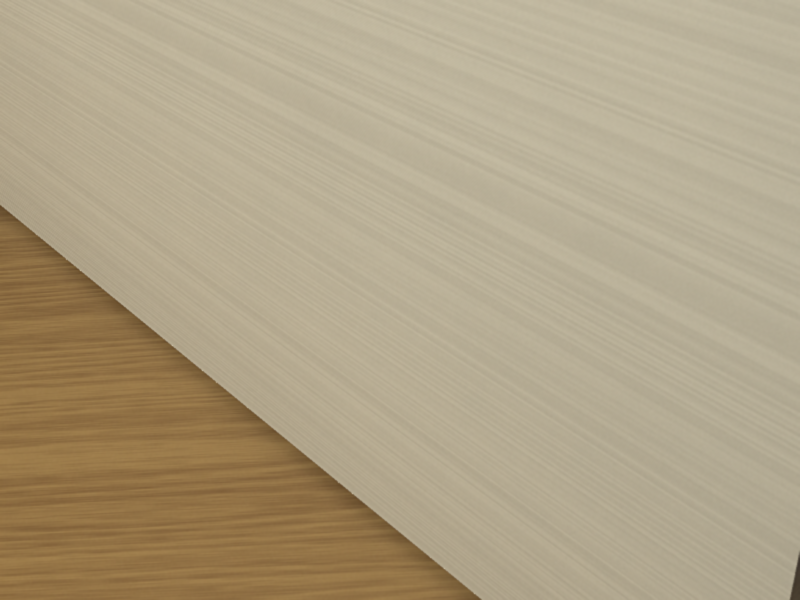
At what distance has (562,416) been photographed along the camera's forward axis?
0.18 m

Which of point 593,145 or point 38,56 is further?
point 38,56

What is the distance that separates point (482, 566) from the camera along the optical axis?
0.22m

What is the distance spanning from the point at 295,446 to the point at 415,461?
0.164ft

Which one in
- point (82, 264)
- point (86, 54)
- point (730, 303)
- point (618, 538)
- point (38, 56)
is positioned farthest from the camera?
point (82, 264)

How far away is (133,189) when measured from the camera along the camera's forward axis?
0.27m

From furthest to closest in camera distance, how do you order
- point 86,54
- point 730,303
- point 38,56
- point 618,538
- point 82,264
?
point 82,264 → point 38,56 → point 86,54 → point 618,538 → point 730,303

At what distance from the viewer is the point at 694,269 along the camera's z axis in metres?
0.14

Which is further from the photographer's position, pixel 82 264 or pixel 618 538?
pixel 82 264

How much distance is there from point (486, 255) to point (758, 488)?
52 millimetres

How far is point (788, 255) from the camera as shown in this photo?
0.13 meters

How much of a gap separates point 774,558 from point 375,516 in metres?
0.11

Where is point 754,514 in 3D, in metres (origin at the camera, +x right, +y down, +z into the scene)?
(0.047, 0.028, 0.152)

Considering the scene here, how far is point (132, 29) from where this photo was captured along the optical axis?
0.769 ft

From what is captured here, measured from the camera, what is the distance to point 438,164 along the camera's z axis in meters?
0.17

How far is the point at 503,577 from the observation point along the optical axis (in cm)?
21.3

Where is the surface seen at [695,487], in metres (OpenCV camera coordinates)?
(0.041, 0.026, 0.159)

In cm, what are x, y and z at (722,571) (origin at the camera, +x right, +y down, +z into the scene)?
(4.6, 3.8, 16.3)

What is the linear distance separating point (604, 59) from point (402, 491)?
0.12 meters

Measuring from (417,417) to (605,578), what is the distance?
46 millimetres

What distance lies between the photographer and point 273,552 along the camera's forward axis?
0.786 ft

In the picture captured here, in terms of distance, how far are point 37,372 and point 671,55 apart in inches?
8.29
